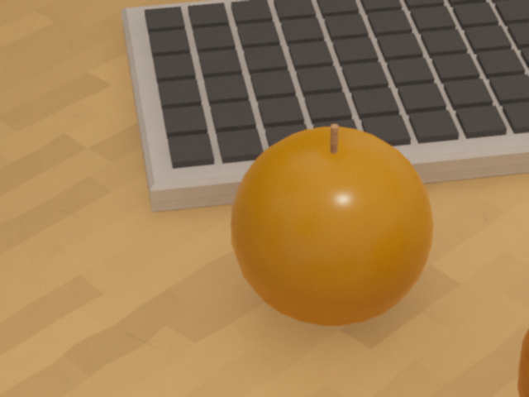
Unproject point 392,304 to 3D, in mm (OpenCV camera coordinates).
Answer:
(42, 35, 481)

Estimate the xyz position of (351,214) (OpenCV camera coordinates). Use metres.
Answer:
(0.028, 0.005, 0.458)

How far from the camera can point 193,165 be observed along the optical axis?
546 millimetres

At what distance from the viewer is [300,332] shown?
0.496 m

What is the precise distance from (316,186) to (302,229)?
0.048 ft

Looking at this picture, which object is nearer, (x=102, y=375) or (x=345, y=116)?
(x=102, y=375)

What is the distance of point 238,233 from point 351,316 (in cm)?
4.6

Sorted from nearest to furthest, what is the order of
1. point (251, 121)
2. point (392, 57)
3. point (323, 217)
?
point (323, 217), point (251, 121), point (392, 57)

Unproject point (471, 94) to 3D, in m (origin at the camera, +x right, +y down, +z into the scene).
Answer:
(0.083, -0.041, 0.577)

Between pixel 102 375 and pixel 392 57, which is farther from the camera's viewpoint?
pixel 392 57

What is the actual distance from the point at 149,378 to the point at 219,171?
9.7 cm

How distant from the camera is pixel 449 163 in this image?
55.3 cm

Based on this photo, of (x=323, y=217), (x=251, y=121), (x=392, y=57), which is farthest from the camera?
(x=392, y=57)

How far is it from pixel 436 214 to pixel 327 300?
0.094 meters

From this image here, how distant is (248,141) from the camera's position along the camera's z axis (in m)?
0.554

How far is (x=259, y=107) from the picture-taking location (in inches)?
22.57

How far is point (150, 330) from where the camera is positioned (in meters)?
0.498

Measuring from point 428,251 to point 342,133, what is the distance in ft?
0.159

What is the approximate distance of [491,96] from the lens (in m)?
0.582

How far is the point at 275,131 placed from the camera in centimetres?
55.9

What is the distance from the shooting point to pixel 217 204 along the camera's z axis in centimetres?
54.8

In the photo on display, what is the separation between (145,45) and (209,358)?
0.176 m
